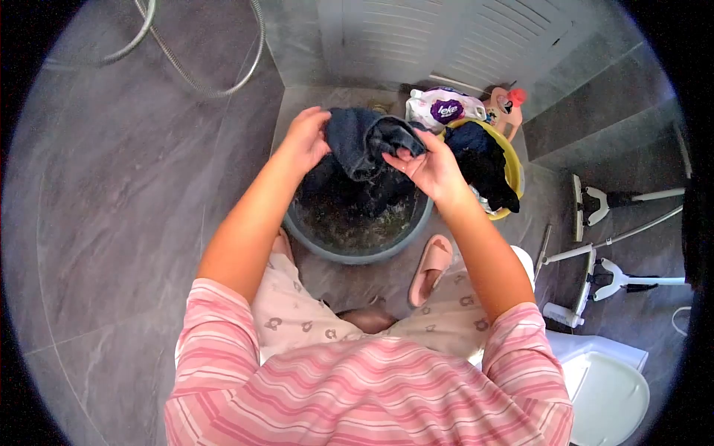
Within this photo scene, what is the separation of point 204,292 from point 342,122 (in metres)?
0.331

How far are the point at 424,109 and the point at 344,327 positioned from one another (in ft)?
2.444

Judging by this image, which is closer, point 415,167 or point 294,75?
point 415,167

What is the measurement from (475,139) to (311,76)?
0.689m

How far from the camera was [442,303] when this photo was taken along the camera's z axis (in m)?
0.439

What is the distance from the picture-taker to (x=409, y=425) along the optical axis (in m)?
0.197

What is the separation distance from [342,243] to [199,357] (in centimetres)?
54.7

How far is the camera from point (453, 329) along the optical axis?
38.6cm

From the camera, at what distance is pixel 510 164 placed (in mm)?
697

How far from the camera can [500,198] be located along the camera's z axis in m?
0.684

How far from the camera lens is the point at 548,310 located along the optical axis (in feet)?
2.539

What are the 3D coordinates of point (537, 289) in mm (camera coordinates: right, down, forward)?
(909, 278, 821)

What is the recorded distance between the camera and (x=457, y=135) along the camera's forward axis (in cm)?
67.0

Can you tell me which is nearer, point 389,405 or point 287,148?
point 389,405

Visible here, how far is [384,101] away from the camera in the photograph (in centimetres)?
80.0

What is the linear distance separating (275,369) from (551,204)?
47.92 inches

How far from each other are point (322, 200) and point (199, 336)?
55.4cm

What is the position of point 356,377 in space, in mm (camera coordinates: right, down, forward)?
(7, 207, 281)

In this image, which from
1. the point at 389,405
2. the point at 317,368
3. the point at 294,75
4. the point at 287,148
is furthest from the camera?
the point at 294,75

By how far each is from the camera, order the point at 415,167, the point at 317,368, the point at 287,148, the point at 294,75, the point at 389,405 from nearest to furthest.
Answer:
the point at 389,405
the point at 317,368
the point at 287,148
the point at 415,167
the point at 294,75

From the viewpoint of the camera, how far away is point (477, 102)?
590 millimetres

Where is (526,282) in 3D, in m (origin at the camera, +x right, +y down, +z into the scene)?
(0.265, 0.076, 0.268)
